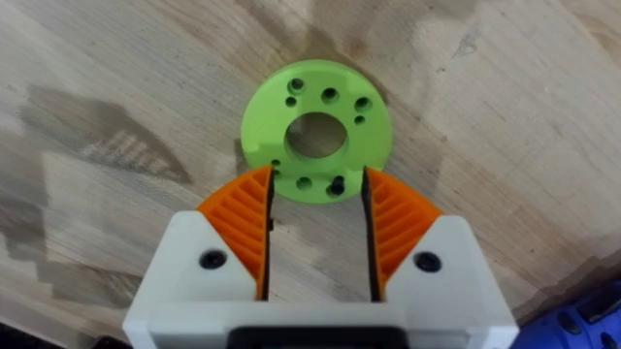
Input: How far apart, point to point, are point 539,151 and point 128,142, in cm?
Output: approximately 27.6 centimetres
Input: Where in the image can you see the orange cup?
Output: not found
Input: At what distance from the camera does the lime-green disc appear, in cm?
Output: approximately 23.1 centimetres
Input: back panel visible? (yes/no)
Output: no
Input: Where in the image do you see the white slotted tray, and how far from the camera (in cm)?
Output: no white slotted tray in view
